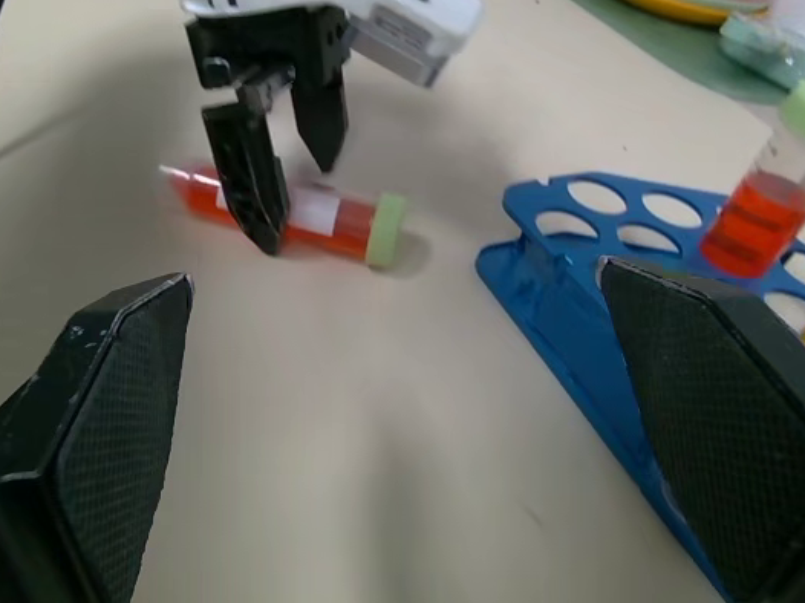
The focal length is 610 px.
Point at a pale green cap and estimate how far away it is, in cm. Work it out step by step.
Location: (386, 224)
Edges: (377, 267), (393, 194)
Apparent size = sqrt((393 - 377)**2 + (267 - 194)**2) = 75 px
Real size ~ 3.4 cm
Distance = focal length * real size / apparent size = 610 * 3.4 / 75 = 27.7 cm
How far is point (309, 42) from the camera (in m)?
0.231
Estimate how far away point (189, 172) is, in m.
0.278
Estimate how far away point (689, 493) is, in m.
0.077
